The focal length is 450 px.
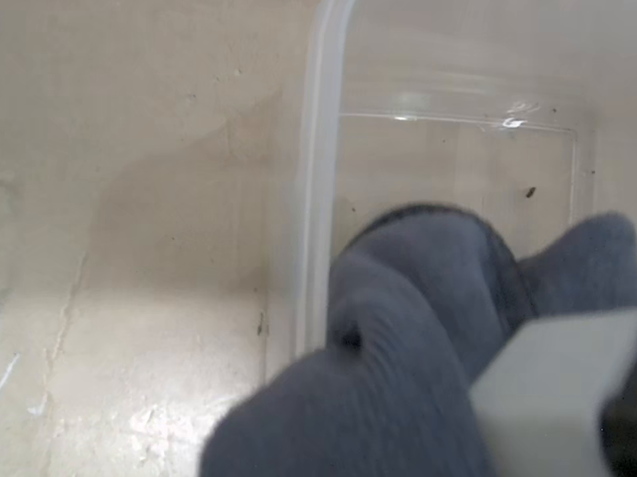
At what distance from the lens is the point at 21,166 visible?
0.144m

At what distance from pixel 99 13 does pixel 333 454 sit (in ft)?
0.477

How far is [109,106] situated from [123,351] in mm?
79

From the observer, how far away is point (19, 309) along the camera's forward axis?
148 millimetres

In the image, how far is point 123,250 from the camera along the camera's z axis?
0.502 ft

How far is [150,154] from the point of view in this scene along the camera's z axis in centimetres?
15.1

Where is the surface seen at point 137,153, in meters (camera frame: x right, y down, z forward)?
(-0.062, -0.027, 0.151)

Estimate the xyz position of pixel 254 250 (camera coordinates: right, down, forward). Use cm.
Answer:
(-2.4, 0.4, 16.2)

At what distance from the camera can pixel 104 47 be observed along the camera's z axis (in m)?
0.145

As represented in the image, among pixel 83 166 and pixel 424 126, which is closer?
pixel 83 166

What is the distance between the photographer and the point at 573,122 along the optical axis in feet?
0.588

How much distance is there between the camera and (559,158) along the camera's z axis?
18.0 cm

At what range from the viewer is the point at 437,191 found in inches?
6.77

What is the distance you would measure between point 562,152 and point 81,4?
182 millimetres

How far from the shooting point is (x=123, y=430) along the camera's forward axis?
0.523ft

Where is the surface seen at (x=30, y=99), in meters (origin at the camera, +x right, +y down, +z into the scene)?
(-0.094, -0.043, 0.143)

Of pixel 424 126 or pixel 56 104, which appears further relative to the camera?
pixel 424 126

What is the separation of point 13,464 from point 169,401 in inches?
2.18

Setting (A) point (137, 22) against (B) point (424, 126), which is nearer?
(A) point (137, 22)

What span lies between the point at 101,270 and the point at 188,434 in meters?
0.064

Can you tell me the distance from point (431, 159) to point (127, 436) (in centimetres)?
14.6
